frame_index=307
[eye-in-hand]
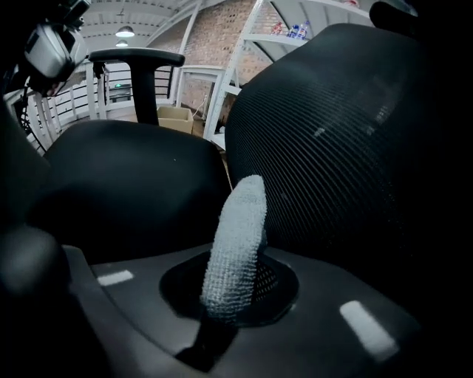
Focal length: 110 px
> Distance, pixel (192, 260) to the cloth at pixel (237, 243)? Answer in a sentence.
The cloth at pixel (237, 243) lies at a distance from pixel (192, 260) of about 3.3 centimeters.
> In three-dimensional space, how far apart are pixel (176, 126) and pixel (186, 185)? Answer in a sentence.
The estimated distance from pixel (186, 185) to pixel (176, 126) is 78.4 centimeters.
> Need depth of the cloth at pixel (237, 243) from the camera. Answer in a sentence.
The distance from the camera to the cloth at pixel (237, 243) is 6.9 centimeters.
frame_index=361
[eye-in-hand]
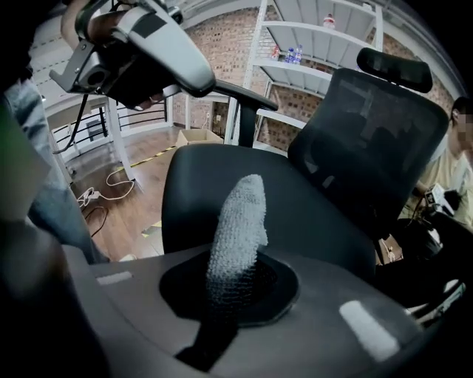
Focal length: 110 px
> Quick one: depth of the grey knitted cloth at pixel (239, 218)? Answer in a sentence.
From the look of it, the grey knitted cloth at pixel (239, 218) is 8.3 centimeters from the camera.
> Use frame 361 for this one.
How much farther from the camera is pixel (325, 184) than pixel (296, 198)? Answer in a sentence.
The depth gap between pixel (296, 198) and the farther pixel (325, 184) is 9.9 centimeters.
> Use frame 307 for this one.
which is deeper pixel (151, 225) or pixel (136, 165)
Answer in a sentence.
Comparing how far pixel (151, 225) and pixel (136, 165) are from the camera, the farther is pixel (136, 165).
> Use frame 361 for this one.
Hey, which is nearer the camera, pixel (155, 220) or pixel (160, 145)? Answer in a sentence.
Of pixel (155, 220) and pixel (160, 145), the shallower in depth is pixel (155, 220).
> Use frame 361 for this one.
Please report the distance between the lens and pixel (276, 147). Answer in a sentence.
Pixel (276, 147) lies at roughly 148.9 centimeters from the camera.
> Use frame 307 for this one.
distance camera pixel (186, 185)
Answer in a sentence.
Pixel (186, 185) is at a depth of 16.9 centimeters.
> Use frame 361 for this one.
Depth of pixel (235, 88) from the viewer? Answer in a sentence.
The estimated depth of pixel (235, 88) from the camera is 24.0 centimeters.
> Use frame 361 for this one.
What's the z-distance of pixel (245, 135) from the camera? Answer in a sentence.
The camera sees pixel (245, 135) at a depth of 37.4 centimeters.
